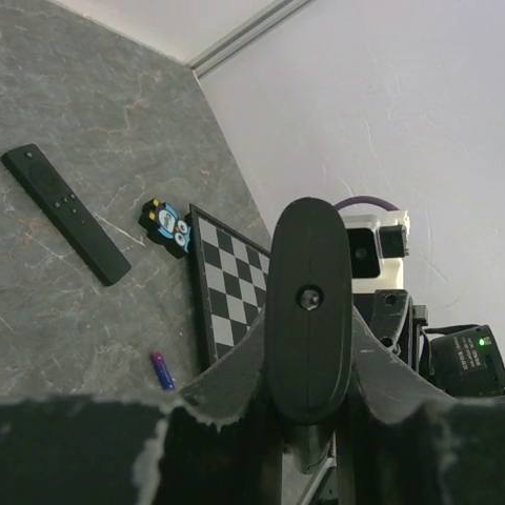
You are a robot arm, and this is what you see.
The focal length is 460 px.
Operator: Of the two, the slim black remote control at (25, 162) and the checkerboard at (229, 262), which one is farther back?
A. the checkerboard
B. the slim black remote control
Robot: A.
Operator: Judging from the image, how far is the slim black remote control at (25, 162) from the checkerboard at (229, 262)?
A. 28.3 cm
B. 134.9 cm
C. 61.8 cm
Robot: A.
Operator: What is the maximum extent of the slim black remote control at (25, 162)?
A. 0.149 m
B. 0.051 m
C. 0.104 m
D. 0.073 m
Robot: A.
